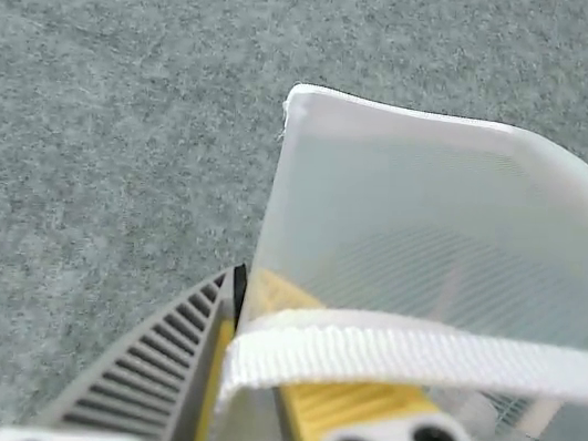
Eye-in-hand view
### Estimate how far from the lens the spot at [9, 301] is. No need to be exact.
Estimated at 22 cm.

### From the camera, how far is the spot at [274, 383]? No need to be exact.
It's roughly 7 cm from the lens.

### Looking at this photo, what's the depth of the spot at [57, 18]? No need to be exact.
Close to 24 cm.

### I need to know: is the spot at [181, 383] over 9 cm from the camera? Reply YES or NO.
NO

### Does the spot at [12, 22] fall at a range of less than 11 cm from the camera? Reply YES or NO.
NO

